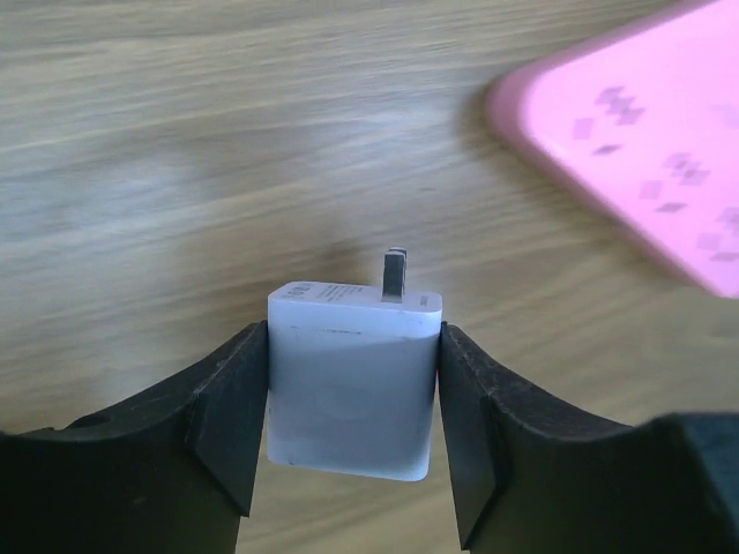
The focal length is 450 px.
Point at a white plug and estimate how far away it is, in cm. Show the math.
Position in the image: (352, 346)
Endpoints: (355, 285), (355, 473)
Apparent size = 473 - 285 = 188 px
True size ≈ 5.9 cm
Depth = focal length · true size / apparent size = 450 · 5.9 / 188 = 14.1 cm
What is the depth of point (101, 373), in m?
0.166
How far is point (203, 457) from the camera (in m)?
0.085
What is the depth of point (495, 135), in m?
0.188
